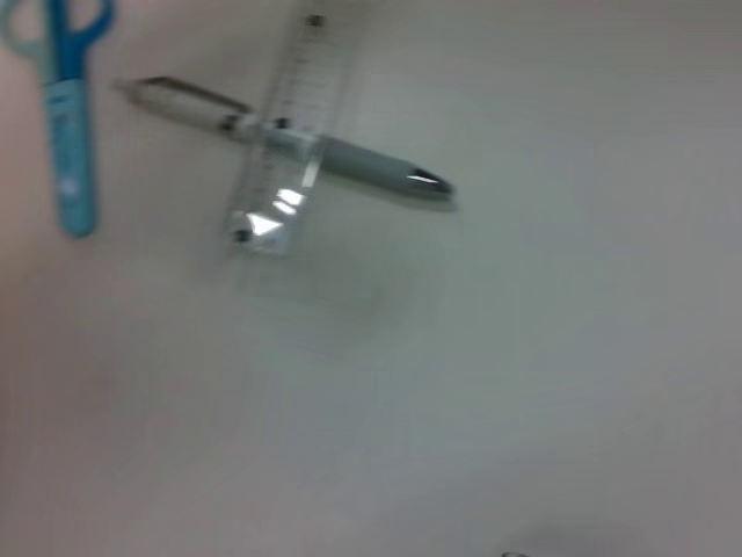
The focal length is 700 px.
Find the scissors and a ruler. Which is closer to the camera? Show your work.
Scissors: at (58, 52), depth ≈ 30.8 cm
Ruler: at (271, 196), depth ≈ 27.1 cm
Compare the depths: 27.1 < 30.8
Closer to the camera: ruler
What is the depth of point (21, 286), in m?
0.293
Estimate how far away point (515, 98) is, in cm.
28.0
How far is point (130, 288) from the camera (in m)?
0.285
